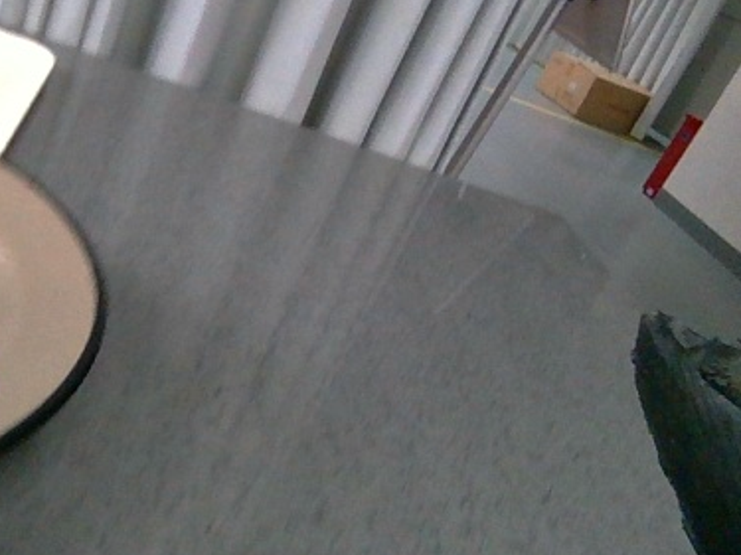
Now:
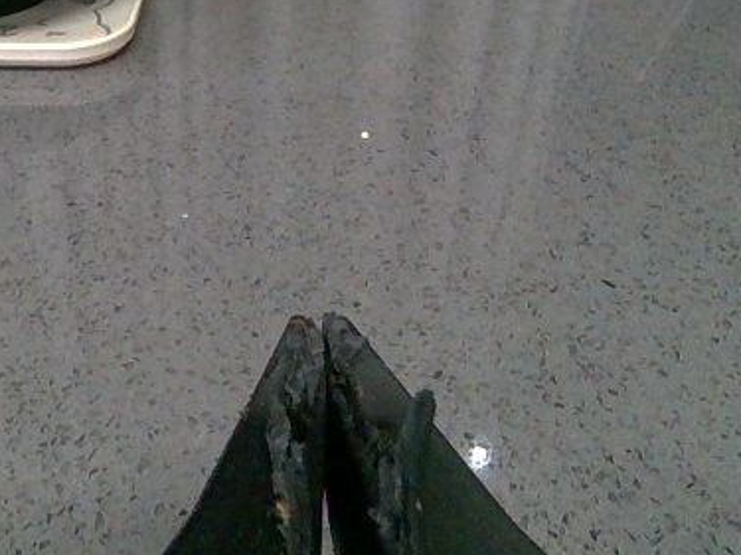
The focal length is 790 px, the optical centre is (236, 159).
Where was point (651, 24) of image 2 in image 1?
[437, 304]
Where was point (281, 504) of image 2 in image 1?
on the gripper
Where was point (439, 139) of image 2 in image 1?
[227, 379]
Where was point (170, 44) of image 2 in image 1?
hidden
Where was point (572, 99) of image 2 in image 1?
[351, 365]
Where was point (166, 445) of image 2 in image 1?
out of view
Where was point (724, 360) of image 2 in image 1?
out of view
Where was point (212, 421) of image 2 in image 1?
out of view
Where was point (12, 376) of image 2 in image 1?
out of view
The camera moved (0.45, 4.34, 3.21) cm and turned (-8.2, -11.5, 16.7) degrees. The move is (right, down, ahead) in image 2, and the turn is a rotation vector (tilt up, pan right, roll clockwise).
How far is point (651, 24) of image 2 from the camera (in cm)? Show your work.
Match in image 1: (437, 304)
Lens distortion: small
Without the rotation = (437, 304) rotated by (8.2, 11.5, -16.7) degrees = (632, 105)
Parallax in y = 105 - 24 = 81 px
Pixels from centre = 105 - 159 = -54 px
Depth = (focal length * move down - pixels from centre * move ahead) / parallax = (790 * 4.34 - (-54) * 3.21) / 81 = (3428.6 - (-173.34)) / 81 = 3601.94 / 81 = 44.5 cm
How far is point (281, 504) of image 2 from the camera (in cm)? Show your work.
Match in image 1: it moves with the camera, so can't triangulate
Depth by eye ≈ 6.7 cm
